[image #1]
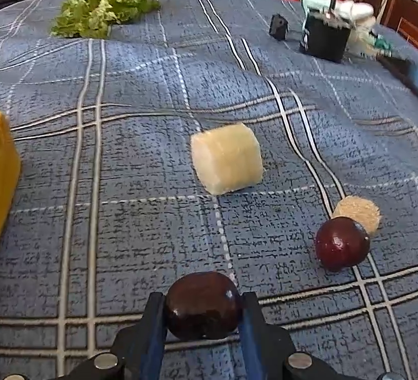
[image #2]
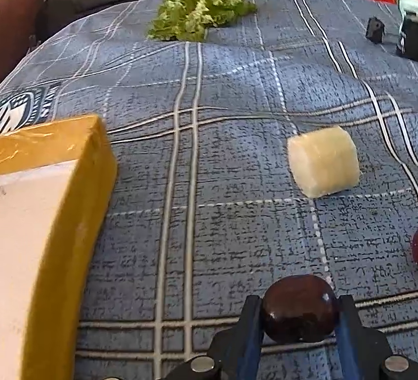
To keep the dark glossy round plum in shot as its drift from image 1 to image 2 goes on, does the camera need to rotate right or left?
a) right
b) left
a
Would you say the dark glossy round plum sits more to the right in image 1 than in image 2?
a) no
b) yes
a
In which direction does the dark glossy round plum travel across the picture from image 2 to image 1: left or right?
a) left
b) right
a
